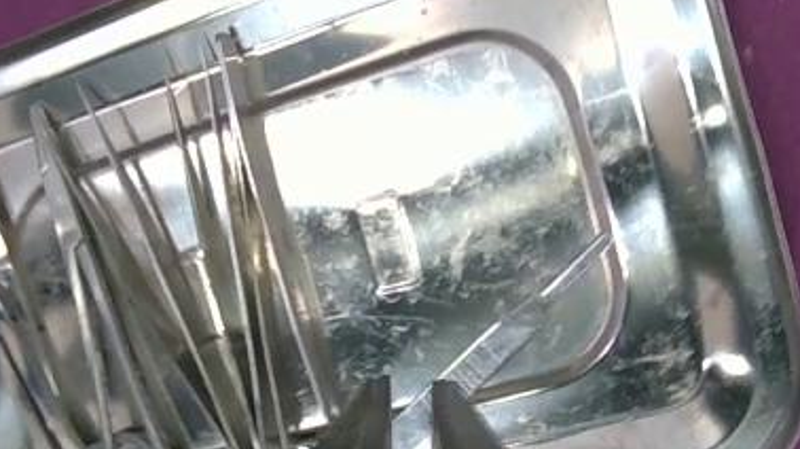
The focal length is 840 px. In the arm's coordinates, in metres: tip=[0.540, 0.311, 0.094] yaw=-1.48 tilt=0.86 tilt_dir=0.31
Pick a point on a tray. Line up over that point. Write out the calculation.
Tray: at (492, 68)
Going straight down, the gripper lands at: (480, 356)
Offset right in the image ≈ 0.005 m
Offset up in the image ≈ 0.073 m
Image right, in the arm's axes = (cos(yaw), sin(yaw)) = (cos(-1.48), sin(-1.48)) = (0.091, -0.996)
Image up, in the arm's axes = (-sin(yaw), cos(yaw)) = (0.996, 0.091)
Move = offset right × image right + offset up × image up = 0.005 × (0.091, -0.996) + 0.073 × (0.996, 0.091) = (0.073, 0.002) m
Target = tip + move = (0.540, 0.311) + (0.073, 0.002) = (0.613, 0.313) m
Length of the move = √(0.073² + 0.002²) = 0.073 m
Lined up already (within 0.02 m)? 0.073 ≥ 0.02, so no
